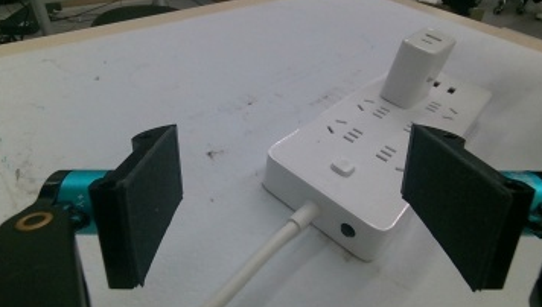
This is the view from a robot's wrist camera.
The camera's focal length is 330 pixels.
(1) Which is further into the scene, the spot at pixel (142, 160) or the spot at pixel (344, 257)?
Solution: The spot at pixel (344, 257)
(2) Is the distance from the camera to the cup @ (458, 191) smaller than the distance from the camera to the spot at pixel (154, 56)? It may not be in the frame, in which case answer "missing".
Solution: missing
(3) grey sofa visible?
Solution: No
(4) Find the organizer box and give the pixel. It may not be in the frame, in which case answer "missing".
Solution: missing
